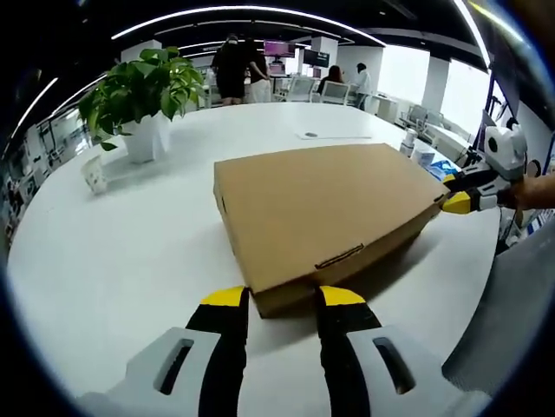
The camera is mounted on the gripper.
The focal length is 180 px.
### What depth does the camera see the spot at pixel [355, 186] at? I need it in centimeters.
17.0 cm

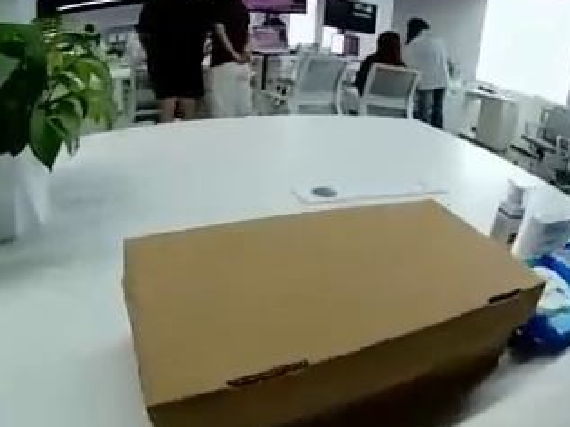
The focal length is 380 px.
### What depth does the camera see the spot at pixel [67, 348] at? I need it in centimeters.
28.2 cm

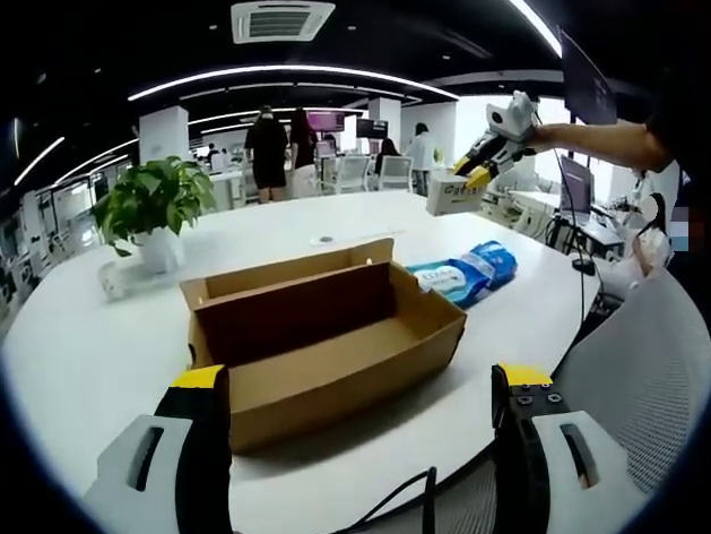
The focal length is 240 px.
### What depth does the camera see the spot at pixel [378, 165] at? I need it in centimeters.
310.7 cm

